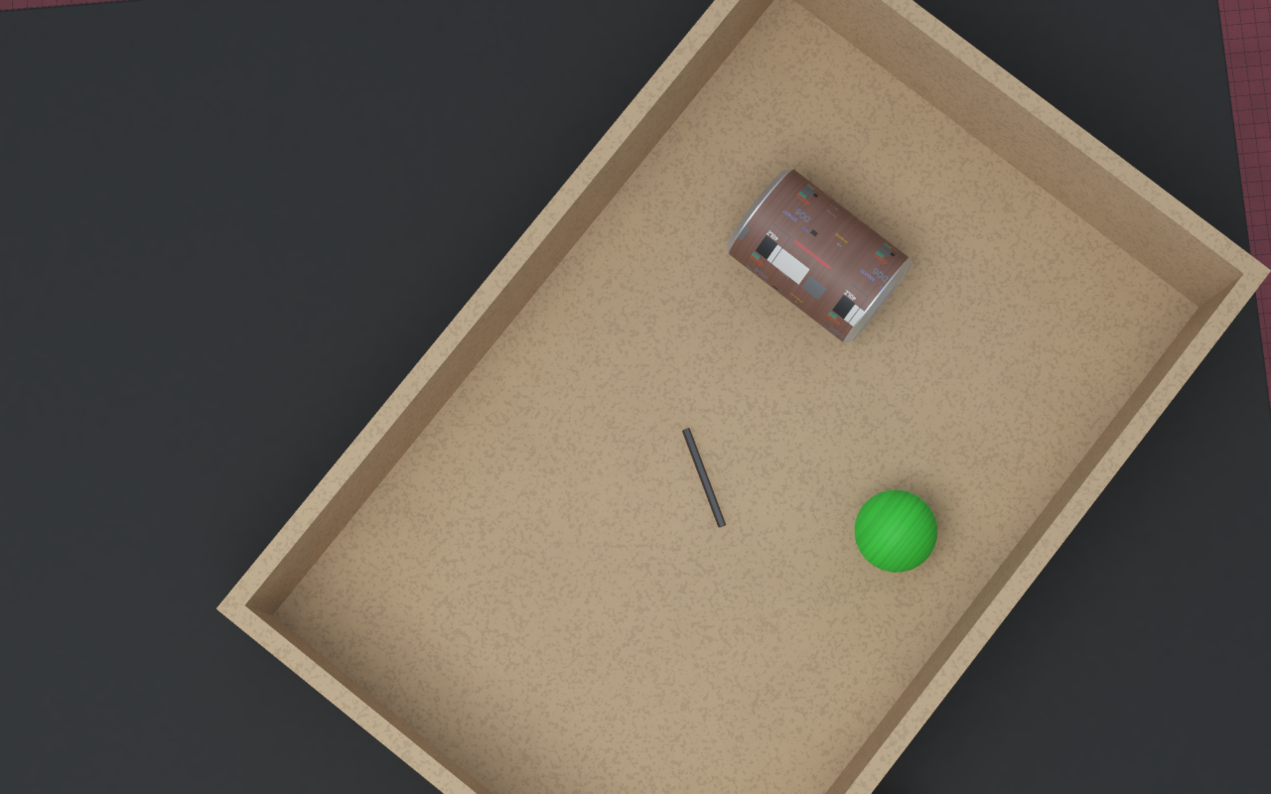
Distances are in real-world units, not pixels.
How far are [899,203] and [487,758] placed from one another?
1.595 ft

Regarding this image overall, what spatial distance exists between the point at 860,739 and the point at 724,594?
137mm

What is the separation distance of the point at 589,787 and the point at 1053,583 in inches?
13.84

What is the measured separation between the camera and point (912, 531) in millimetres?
1512

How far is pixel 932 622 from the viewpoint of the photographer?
1558 millimetres

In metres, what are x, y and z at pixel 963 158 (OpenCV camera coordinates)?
(0.235, -0.171, 1.607)

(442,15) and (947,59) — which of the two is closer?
(947,59)

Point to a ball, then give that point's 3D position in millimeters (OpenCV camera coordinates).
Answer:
(896, 531), at (175, 90, 1511)

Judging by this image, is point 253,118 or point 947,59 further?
point 253,118

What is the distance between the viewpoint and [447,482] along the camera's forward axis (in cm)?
157.1

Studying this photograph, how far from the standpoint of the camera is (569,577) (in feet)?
5.122

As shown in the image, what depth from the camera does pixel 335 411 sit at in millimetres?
1581

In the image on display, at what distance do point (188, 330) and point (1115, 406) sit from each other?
0.656 m

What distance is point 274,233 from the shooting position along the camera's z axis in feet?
5.249

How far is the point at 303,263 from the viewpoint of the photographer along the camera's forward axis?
1.597 meters

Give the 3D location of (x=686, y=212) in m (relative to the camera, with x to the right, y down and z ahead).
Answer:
(0.036, -0.131, 1.600)

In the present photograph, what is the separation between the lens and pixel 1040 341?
1.588 meters
